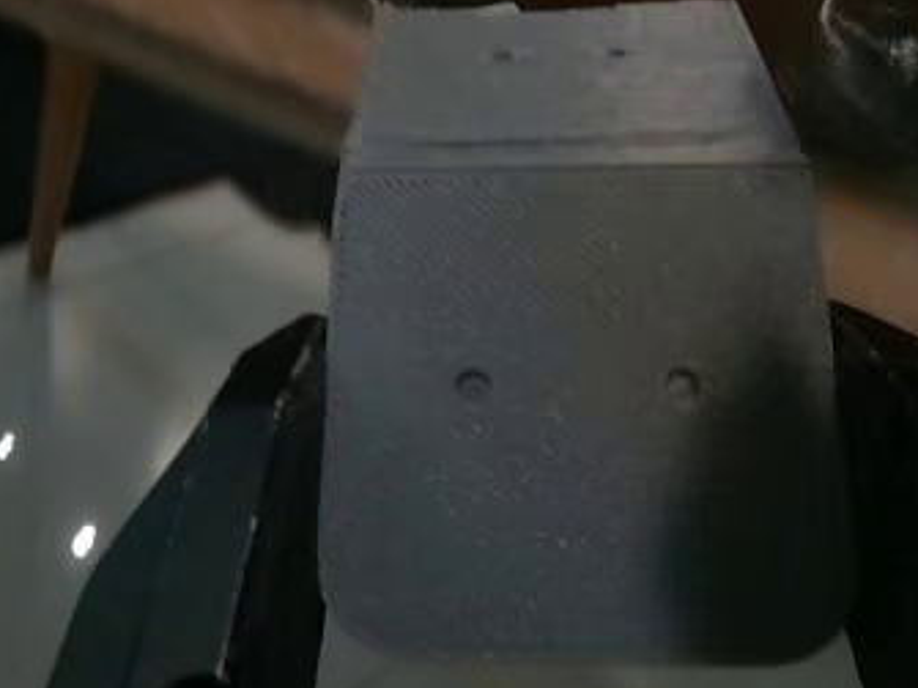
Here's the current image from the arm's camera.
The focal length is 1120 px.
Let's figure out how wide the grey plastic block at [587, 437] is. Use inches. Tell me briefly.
The width of the grey plastic block at [587, 437] is 1.6 inches.

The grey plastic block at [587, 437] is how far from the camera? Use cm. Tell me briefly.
The grey plastic block at [587, 437] is at a depth of 9.1 centimetres.

